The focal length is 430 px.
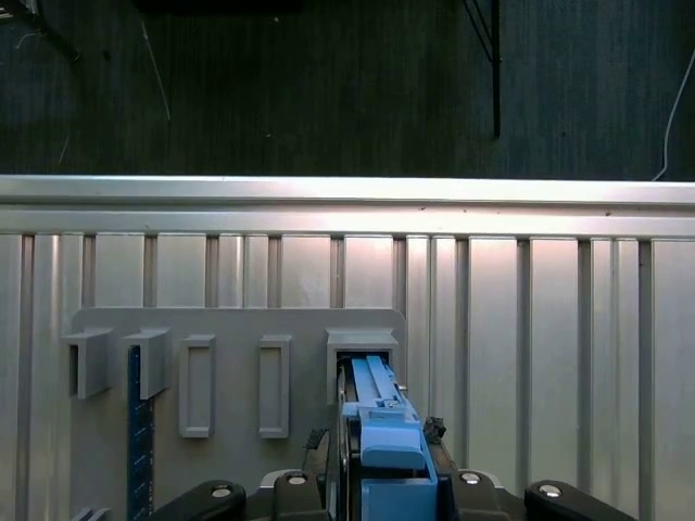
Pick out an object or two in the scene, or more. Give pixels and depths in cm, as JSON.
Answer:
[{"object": "blue memory stick", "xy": [136, 435], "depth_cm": 24.0}]

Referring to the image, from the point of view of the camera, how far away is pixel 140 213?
273mm

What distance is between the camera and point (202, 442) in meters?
0.261

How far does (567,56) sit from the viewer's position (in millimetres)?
1123

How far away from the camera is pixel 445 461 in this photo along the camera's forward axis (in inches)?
4.60

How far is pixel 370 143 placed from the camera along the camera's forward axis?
43.39 inches

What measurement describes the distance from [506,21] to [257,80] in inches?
26.50

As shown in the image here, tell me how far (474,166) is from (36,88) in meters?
1.156

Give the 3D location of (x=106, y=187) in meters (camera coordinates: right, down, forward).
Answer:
(-0.154, -0.050, 0.272)

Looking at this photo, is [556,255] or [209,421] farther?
[556,255]

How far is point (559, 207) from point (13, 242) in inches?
13.84

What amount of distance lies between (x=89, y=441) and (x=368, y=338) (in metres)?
0.185

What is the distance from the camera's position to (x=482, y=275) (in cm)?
27.5

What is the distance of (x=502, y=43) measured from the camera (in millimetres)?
1120

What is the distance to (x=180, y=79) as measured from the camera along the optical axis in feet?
3.621

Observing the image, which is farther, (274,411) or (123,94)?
(123,94)

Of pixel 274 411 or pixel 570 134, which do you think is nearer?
pixel 274 411

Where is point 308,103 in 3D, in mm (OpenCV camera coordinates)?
(-100, -417, 1104)
